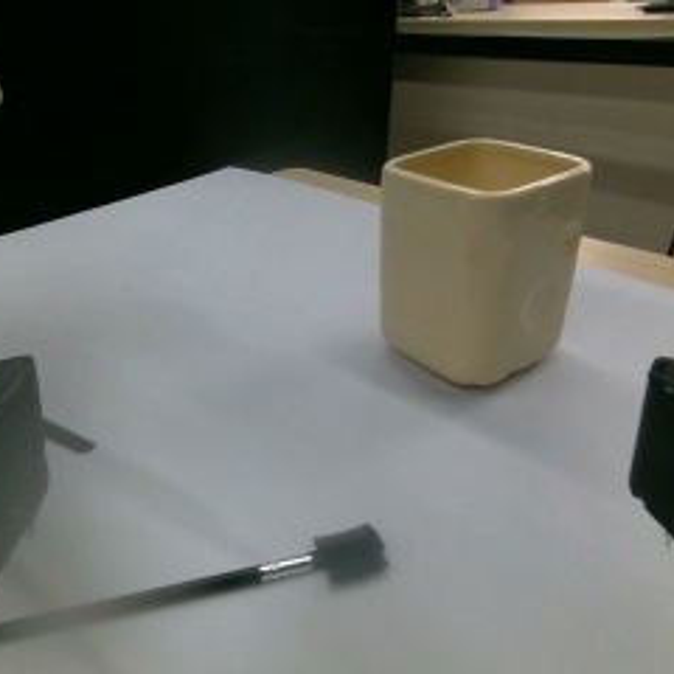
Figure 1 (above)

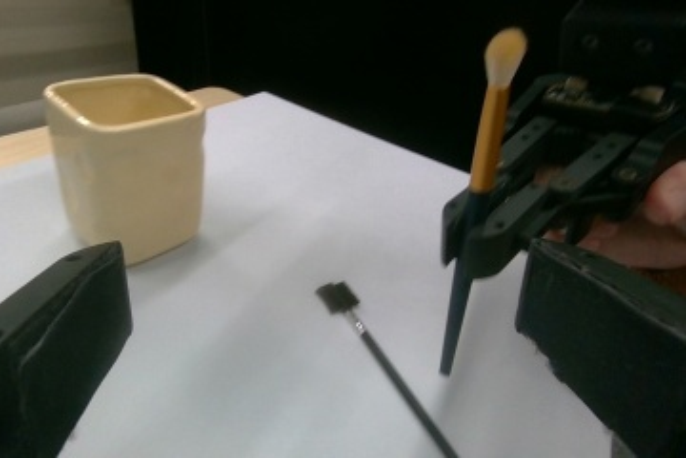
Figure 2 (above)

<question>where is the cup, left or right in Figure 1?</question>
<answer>right</answer>
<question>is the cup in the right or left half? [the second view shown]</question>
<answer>left</answer>
